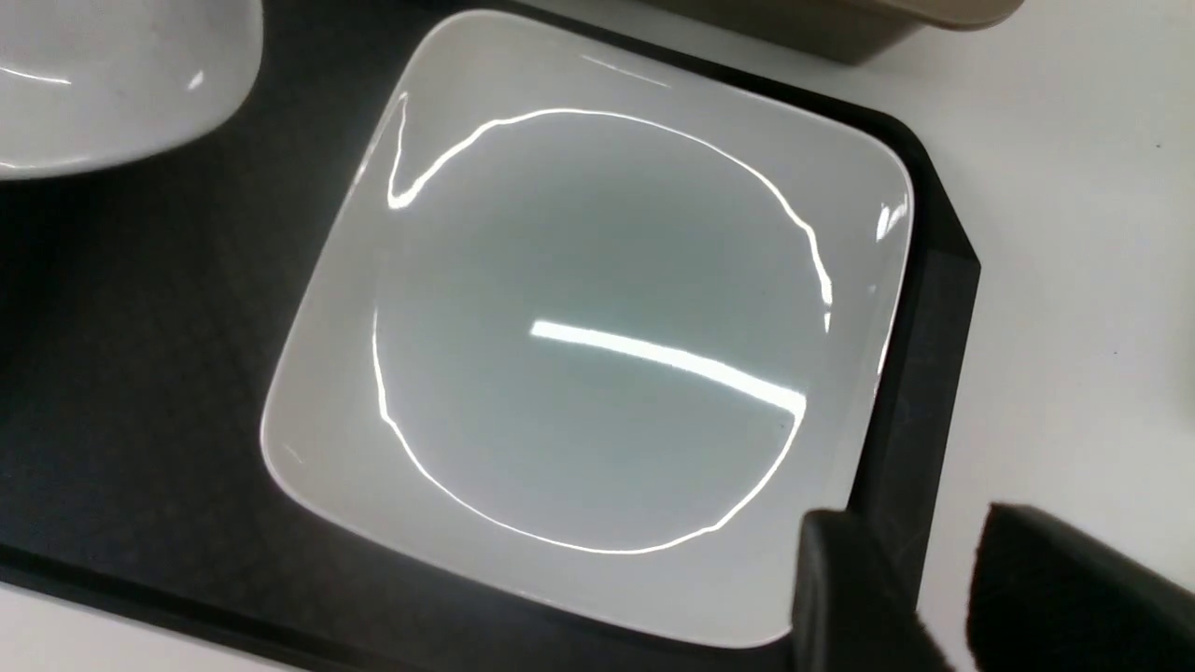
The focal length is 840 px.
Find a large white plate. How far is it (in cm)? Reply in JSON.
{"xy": [579, 374], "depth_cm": 36.4}
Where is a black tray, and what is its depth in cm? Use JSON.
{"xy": [160, 250], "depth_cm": 36.4}
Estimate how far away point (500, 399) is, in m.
0.358
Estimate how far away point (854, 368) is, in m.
0.366
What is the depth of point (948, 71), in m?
0.423
